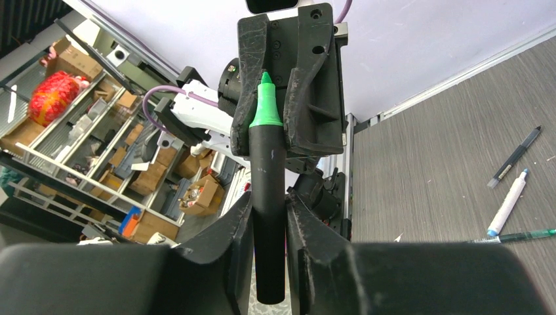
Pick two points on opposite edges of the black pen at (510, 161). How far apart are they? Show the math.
Actual span ≈ 11.9 cm
Endpoints: (490, 187), (540, 126)
Apparent span = √((540 − 490)² + (187 − 126)²) = 79 px
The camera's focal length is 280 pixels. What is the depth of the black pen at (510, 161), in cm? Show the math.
Depth = focal length × actual span / apparent span = 280 × 11.9 / 79 = 42.2 cm
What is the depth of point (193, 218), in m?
3.62
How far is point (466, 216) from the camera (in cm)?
43.9
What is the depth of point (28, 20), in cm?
356.9
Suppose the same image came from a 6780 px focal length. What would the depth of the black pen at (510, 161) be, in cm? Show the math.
Depth = focal length × actual span / apparent span = 6780 × 11.9 / 79 = 1021.3 cm
